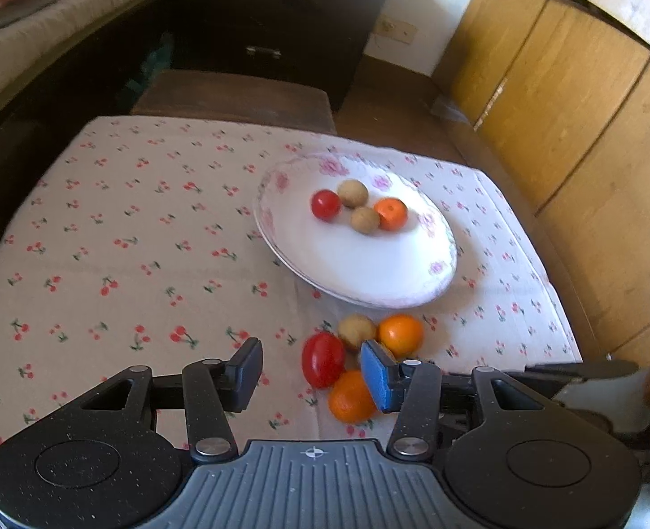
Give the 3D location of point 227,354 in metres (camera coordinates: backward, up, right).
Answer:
(-0.210, -0.059, -0.064)

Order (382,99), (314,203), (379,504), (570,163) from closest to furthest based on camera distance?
(379,504) → (314,203) → (570,163) → (382,99)

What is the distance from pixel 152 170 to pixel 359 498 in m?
0.33

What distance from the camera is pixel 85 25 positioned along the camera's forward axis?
288 mm

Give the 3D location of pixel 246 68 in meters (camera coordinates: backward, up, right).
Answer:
(-0.825, 0.558, -0.219)

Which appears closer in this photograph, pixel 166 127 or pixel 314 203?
pixel 314 203

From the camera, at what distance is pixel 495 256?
0.36 m

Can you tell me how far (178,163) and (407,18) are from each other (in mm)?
1252

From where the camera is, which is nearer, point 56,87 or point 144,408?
point 144,408

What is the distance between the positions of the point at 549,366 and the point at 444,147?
1094 mm

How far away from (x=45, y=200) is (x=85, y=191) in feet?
0.14

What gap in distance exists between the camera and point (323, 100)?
48.7 centimetres

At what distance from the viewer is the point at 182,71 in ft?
1.45

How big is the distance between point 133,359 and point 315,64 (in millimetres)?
929

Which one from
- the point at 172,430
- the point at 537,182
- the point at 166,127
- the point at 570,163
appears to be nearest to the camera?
the point at 172,430

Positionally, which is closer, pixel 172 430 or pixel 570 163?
pixel 172 430

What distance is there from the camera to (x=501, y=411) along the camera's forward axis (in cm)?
6.8

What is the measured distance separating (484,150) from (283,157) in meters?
0.90

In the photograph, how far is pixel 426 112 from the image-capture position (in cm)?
127.6

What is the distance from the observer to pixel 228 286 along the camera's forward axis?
242 mm

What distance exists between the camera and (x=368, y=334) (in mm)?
228

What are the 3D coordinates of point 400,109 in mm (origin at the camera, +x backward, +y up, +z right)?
(-1199, 605, 298)

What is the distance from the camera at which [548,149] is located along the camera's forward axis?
2.400ft
